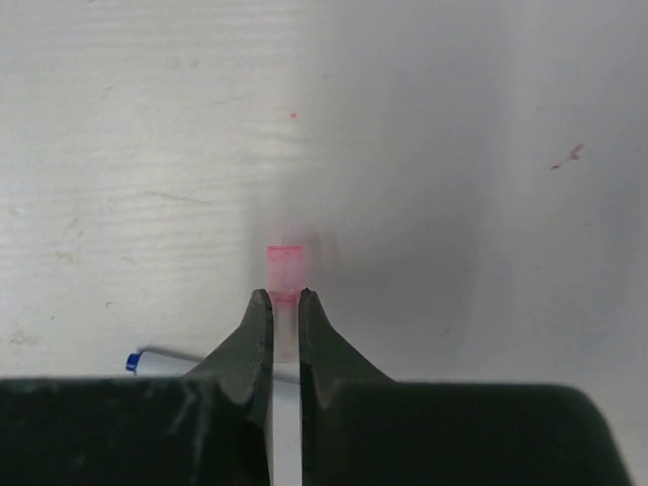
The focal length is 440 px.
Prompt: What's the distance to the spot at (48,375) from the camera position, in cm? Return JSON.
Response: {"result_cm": 17.3}

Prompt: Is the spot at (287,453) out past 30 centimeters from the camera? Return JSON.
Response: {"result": false}

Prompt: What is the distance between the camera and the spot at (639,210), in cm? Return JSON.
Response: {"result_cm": 15.2}

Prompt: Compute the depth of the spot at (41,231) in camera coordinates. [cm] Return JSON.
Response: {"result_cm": 15.8}

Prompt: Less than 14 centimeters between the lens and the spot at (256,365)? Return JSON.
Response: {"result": true}

